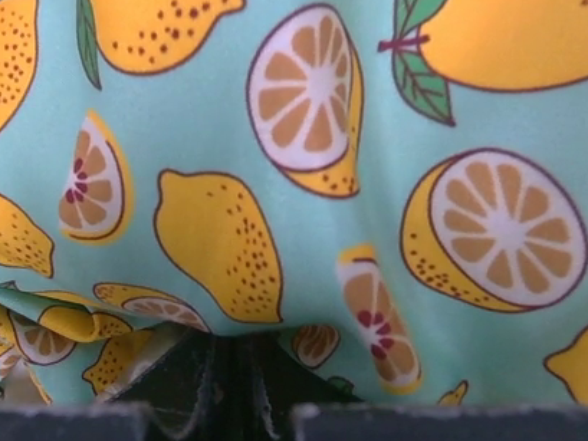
Could you work out the distance between the cushion near (214, 234) and the surface at (578, 191) (mm)?
45 mm.
What's the camera's distance to the cushion near (214, 234) (mm)?
79 mm.
What depth would a depth sensor at the camera report for the surface at (328, 45) (mm)?
71 mm.
